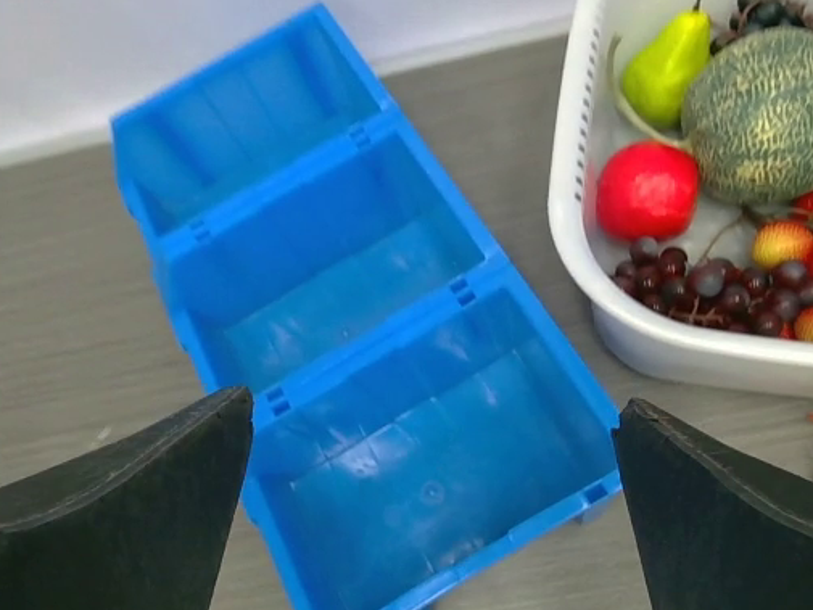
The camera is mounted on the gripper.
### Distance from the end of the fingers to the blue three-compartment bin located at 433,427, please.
approximately 33.5 centimeters

